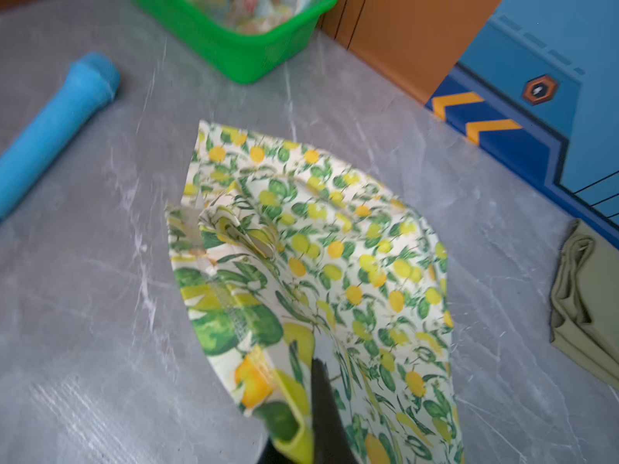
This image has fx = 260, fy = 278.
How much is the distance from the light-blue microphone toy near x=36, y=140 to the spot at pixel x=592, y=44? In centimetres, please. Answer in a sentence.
From the light-blue microphone toy near x=36, y=140 to the spot at pixel x=592, y=44 it is 72.5 cm.
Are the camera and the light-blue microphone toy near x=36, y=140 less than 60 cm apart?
yes
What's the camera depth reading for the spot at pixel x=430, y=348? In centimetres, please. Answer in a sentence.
The spot at pixel x=430, y=348 has a depth from the camera of 30.1 cm.
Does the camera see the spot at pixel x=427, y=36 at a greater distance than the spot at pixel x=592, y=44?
yes
